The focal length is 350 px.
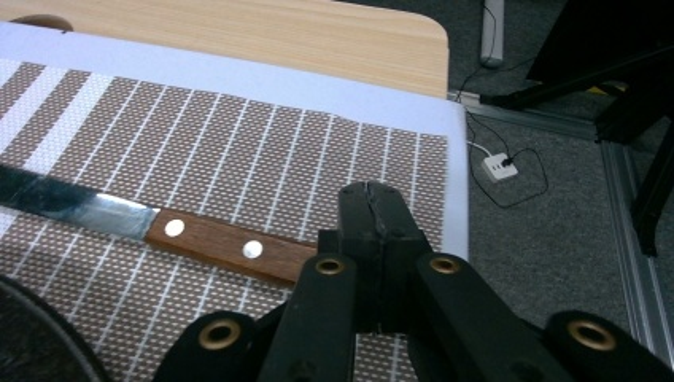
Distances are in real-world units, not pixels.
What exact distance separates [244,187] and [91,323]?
0.214 feet

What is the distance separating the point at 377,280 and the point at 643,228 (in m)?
1.061

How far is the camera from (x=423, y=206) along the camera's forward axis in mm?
134

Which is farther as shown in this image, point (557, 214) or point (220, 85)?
point (557, 214)

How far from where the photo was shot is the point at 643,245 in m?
0.826

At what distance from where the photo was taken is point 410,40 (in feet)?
0.724

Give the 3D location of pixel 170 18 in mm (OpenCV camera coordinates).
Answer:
(-109, -112, 225)

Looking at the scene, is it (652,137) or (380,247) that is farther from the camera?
(652,137)

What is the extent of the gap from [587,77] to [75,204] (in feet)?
3.619

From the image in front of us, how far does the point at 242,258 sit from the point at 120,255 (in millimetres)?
46

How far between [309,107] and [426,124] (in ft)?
0.175

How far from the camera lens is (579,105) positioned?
41.67 inches

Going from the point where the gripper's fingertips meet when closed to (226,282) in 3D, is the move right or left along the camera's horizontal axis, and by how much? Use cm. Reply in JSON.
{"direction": "left", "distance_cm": 4.6}

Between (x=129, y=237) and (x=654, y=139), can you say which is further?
(x=654, y=139)

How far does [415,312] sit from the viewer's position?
72 mm

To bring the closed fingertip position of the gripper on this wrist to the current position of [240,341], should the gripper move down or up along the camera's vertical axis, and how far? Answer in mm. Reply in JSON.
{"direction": "down", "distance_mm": 18}

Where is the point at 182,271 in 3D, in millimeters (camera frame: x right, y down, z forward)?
(-52, 27, 117)

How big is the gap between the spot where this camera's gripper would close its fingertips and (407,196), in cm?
3.1

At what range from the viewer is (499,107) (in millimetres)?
1043

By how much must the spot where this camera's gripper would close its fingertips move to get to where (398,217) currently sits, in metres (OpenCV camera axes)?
(0.006, 0.000, -0.028)

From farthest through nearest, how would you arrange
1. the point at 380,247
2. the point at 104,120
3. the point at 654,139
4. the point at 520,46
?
the point at 520,46, the point at 654,139, the point at 104,120, the point at 380,247

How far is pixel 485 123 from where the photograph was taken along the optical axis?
101.1cm

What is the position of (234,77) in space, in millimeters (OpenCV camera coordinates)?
(-48, -53, 163)

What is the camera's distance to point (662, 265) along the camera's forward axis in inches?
31.87

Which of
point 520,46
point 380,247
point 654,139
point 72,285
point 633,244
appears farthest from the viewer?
point 520,46

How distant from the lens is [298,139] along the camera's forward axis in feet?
0.480

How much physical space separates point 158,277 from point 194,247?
0.019 m
